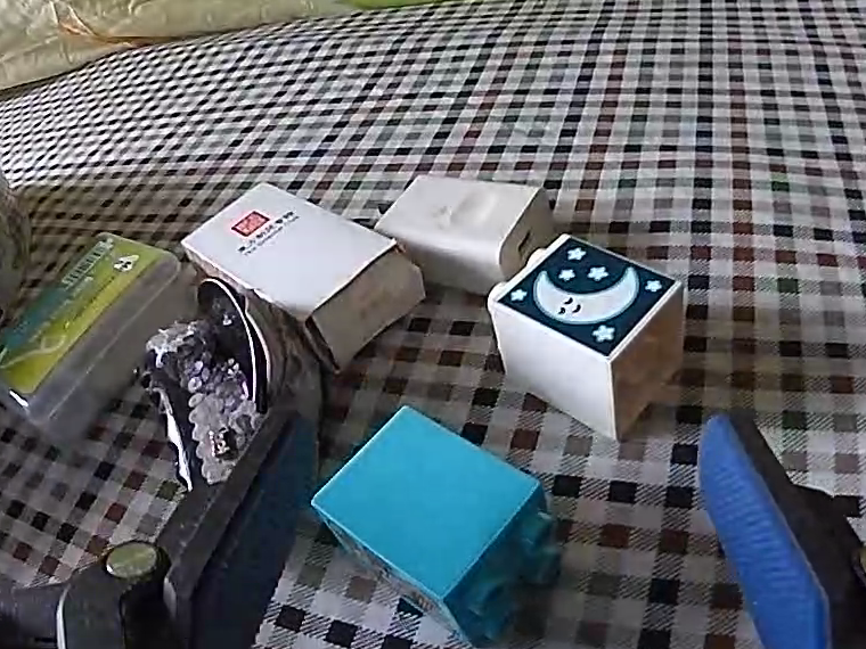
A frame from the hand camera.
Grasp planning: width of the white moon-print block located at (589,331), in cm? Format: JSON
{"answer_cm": 4.8}

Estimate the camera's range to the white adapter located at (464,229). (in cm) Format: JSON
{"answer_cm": 21.2}

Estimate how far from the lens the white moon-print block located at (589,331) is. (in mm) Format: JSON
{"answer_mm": 158}

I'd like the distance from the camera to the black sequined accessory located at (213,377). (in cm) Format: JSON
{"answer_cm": 17.0}

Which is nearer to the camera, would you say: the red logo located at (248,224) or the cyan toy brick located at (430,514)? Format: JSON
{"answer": "cyan toy brick"}

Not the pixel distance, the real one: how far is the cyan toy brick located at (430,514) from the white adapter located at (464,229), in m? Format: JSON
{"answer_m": 0.101}

